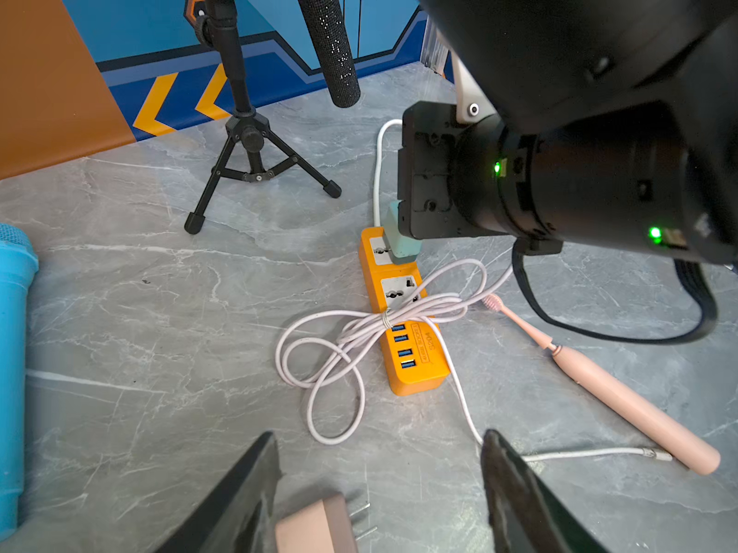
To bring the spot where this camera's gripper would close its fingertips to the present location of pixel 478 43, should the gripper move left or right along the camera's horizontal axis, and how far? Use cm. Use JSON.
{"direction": "right", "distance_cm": 2.0}

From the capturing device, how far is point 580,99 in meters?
0.066

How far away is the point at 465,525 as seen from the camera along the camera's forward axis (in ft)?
0.747

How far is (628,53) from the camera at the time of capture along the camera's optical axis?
0.196 feet

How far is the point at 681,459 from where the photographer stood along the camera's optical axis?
25.6cm

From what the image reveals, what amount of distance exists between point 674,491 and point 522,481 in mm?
307

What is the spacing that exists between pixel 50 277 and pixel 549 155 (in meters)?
0.412

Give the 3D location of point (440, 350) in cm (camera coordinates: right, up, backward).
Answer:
(6.2, -6.0, -26.5)

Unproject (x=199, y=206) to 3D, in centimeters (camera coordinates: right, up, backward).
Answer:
(-17.7, 6.9, -33.2)

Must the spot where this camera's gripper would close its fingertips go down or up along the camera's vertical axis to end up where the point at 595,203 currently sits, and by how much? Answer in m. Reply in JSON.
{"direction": "up", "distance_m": 0.069}

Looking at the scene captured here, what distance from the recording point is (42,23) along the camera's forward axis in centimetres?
32.4

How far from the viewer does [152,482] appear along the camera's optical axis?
0.227 meters

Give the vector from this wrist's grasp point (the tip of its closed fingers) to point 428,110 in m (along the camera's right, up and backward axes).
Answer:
(0.026, 0.127, -0.058)

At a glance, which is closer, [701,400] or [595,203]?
[595,203]

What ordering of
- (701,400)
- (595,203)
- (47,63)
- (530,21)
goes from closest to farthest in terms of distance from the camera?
1. (530,21)
2. (595,203)
3. (701,400)
4. (47,63)

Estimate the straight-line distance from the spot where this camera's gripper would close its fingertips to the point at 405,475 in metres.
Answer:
0.175

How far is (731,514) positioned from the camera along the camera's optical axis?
0.245 m

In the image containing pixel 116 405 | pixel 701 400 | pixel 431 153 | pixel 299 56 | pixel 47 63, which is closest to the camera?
pixel 431 153

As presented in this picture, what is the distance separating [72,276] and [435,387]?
352 millimetres

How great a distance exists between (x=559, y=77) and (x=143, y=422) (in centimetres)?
31.5

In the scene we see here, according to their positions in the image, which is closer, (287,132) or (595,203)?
(595,203)

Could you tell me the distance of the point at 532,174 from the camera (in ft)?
0.364

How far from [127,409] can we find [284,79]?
1.602ft

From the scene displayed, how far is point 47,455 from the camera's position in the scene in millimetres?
231

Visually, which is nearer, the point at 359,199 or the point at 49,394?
the point at 49,394

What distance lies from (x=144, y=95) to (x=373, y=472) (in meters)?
0.502

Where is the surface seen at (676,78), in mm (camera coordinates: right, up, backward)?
(64, 38, -61)
